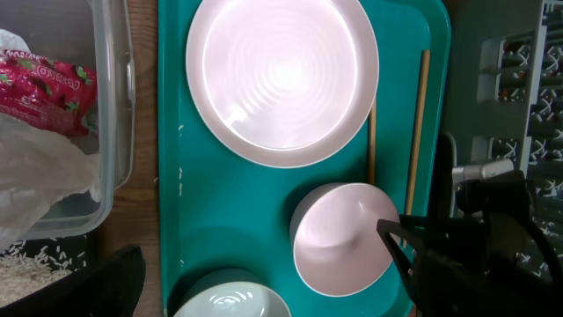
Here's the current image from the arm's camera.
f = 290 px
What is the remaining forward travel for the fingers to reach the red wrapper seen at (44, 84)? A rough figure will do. It's 13 cm.
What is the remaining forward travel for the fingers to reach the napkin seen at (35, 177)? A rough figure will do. It's 6 cm.
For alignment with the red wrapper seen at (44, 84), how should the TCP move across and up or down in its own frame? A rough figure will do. It's 16 cm left and 3 cm up.
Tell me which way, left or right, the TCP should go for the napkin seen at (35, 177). Left, no doubt.
